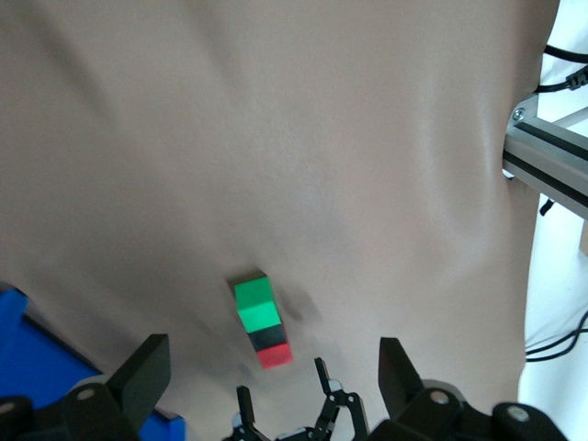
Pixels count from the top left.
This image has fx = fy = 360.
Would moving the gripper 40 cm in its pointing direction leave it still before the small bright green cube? No
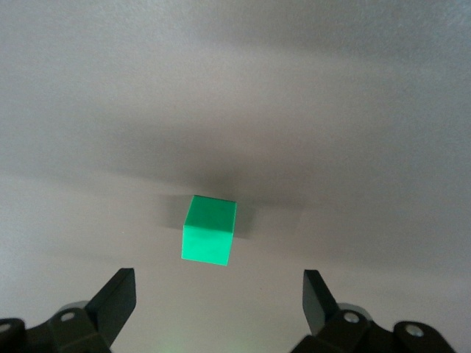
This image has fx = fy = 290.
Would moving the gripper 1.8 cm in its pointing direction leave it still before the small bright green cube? Yes
